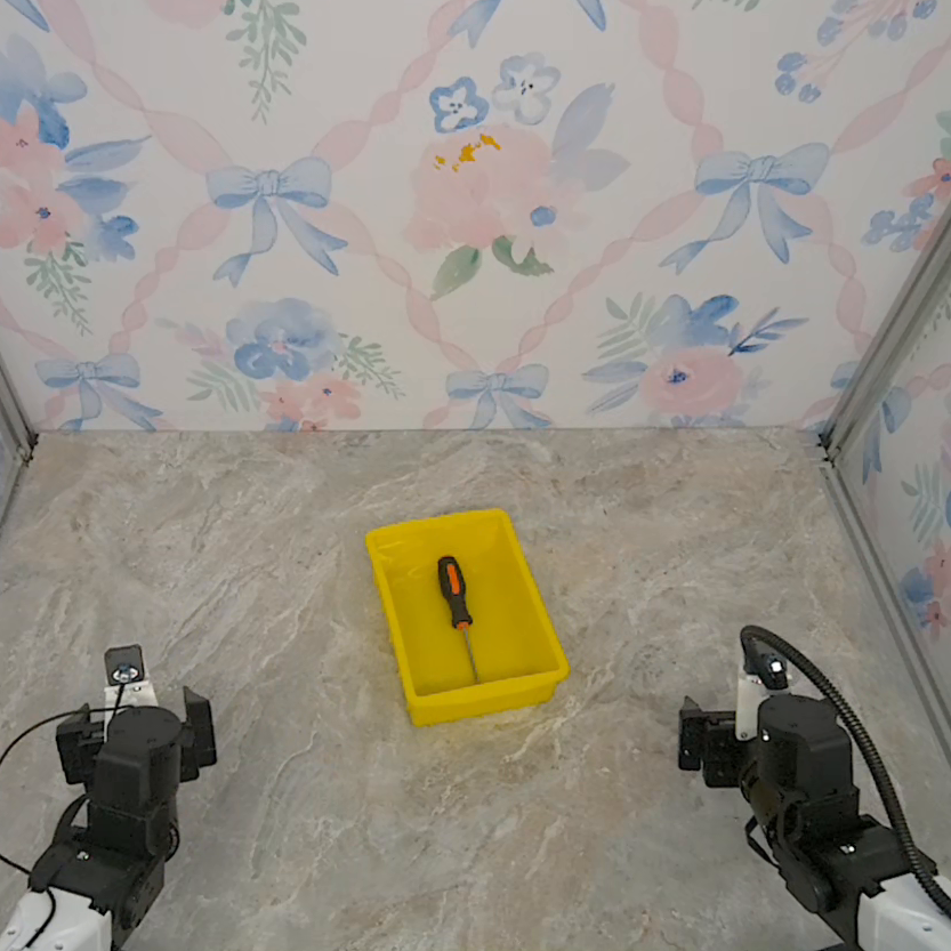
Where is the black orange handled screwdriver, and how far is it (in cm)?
(451, 577), 103.8 cm
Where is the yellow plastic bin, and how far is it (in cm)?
(520, 658), 99.9 cm
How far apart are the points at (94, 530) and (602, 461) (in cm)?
70.1
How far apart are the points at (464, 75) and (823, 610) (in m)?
0.743
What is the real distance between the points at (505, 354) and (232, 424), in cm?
40.5
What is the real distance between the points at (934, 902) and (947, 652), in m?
0.572
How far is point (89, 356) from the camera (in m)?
1.161
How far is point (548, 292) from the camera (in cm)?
108.0
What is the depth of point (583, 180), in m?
0.970
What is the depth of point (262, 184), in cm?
97.1
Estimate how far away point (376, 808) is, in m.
0.892
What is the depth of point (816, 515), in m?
1.141
